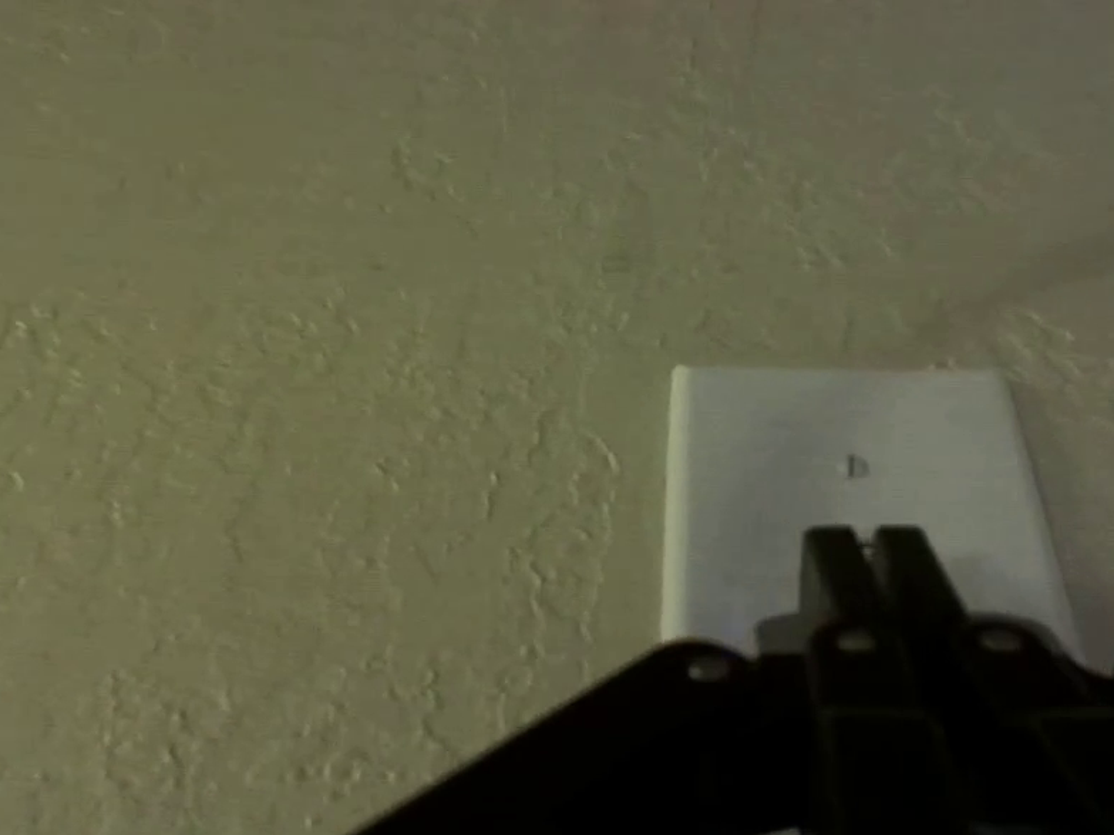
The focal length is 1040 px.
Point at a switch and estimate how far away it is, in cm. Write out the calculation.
Position in the image: (783, 475)
Edges: (664, 507), (1045, 515)
Span in pixels = √((1045 − 664)² + (515 − 507)²) = 381 px
True span ≈ 8.1 cm
Distance = focal length × true span / span in pixels = 1040 × 8.1 / 381 = 22.1 cm
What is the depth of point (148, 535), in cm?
22.4
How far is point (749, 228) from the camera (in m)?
0.294
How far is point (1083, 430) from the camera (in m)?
0.244
